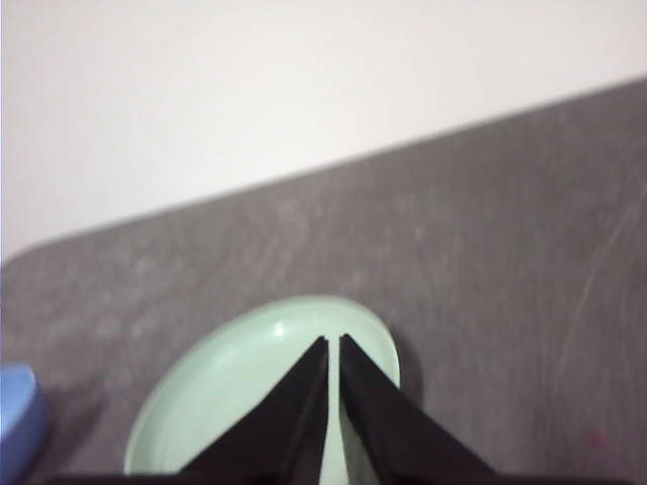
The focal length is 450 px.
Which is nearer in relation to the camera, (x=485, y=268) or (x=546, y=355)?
(x=546, y=355)

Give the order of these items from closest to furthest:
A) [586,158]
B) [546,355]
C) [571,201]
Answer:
[546,355]
[571,201]
[586,158]

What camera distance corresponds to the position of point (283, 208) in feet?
2.18

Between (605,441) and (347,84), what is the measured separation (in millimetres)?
568

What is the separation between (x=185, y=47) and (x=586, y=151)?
0.56 metres

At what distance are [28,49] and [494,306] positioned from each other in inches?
30.92

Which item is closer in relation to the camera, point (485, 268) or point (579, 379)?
point (579, 379)

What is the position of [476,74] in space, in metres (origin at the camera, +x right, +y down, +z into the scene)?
(0.205, -0.237, 0.649)

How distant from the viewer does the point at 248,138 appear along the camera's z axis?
0.75 metres

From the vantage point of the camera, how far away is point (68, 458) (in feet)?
1.21

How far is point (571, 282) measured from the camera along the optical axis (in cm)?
34.7

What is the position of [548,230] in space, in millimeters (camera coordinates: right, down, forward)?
(195, -9, 411)

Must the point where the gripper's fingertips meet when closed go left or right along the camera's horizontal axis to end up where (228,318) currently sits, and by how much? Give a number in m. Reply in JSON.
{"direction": "left", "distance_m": 0.106}

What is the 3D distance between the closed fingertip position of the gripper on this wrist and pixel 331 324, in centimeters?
25.8

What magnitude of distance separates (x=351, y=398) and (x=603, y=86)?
701 millimetres

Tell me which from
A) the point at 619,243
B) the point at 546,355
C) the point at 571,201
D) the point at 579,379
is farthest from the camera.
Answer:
the point at 571,201

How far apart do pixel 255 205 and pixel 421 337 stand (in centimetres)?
43.2

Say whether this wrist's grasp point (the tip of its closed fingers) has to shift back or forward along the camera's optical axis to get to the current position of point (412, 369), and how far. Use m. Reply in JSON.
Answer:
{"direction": "forward", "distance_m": 0.203}

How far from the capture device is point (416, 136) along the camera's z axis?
710 mm

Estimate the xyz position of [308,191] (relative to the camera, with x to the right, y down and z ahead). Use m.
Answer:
(-0.035, -0.076, 0.691)

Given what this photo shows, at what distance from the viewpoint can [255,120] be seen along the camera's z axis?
2.393 ft

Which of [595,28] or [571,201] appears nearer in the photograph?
[571,201]

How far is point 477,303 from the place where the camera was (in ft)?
1.19

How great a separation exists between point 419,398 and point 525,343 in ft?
0.27

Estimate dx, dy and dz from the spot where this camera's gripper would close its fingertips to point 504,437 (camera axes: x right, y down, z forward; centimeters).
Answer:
(9.8, 8.2, 13.8)

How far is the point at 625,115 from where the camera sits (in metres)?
0.55

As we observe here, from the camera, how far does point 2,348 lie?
58.3 cm
